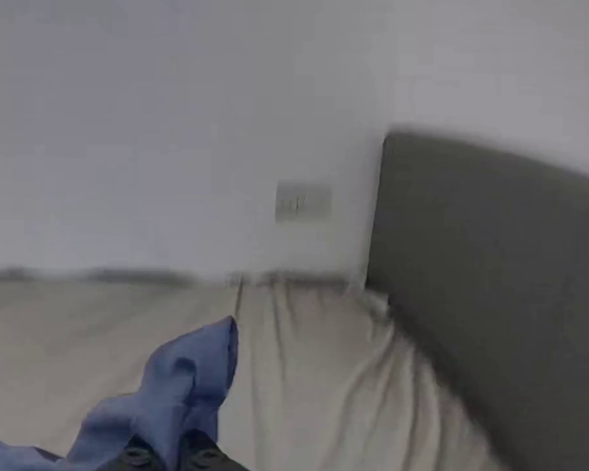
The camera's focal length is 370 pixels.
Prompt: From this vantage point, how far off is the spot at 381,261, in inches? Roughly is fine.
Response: 46 in

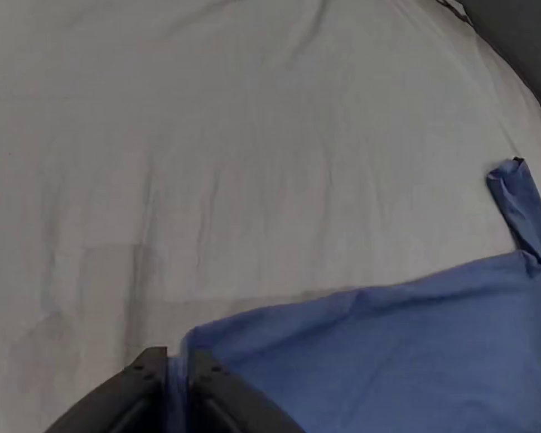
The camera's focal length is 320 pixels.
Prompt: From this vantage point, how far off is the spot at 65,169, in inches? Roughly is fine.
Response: 8 in

